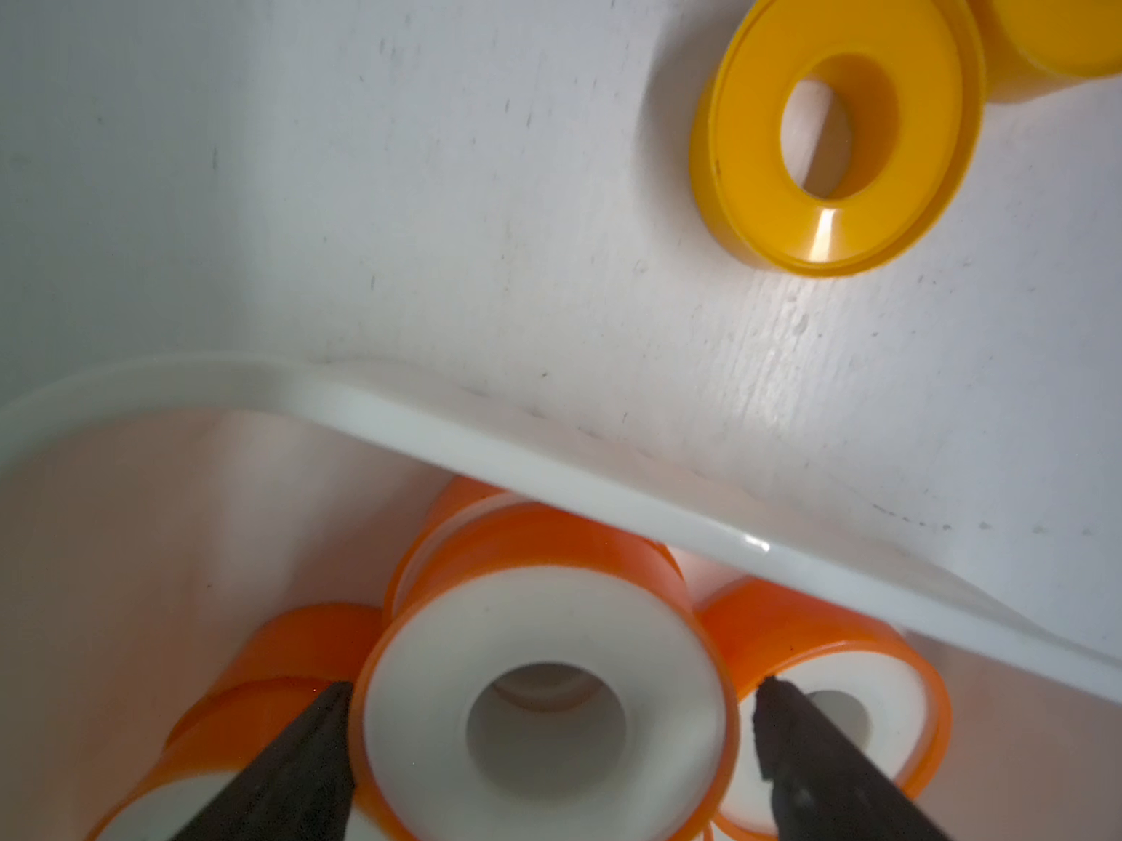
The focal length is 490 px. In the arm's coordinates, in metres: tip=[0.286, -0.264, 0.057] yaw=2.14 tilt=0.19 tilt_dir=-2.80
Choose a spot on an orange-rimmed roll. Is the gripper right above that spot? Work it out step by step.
Orange-rimmed roll: pixel (547, 616)
Spot straight below the gripper: (565, 566)
Error right in the image ≈ -0.005 m
Error up in the image ≈ 0.022 m (measured in the arm's xy plane; from this camera angle, the point appears below the landing spot)
Image right, in the arm's axes = (cos(yaw), sin(yaw)) = (cos(2.14), sin(2.14)) = (-0.539, 0.842)
Image up, in the arm's axes = (-sin(yaw), cos(yaw)) = (-0.842, -0.539)
Move = error right * image right + error up * image up = -0.005 * (-0.539, 0.842) + 0.022 * (-0.842, -0.539) = (-0.016, -0.016) m
Target = tip + move = (0.286, -0.264) + (-0.016, -0.016) = (0.270, -0.280) m
Distance to move = sqrt((-0.016)^2 + (-0.016)^2) = 0.023 m
Lined up (within 0.02 m)? 0.023 >= 0.02, so no
